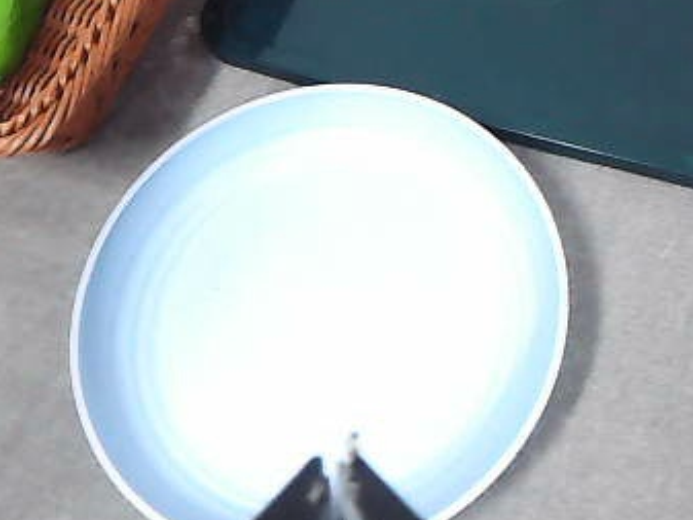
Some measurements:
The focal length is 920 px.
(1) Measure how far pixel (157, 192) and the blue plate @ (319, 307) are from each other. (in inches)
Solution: 3.4 in.
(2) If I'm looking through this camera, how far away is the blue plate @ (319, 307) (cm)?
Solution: 38.3 cm.
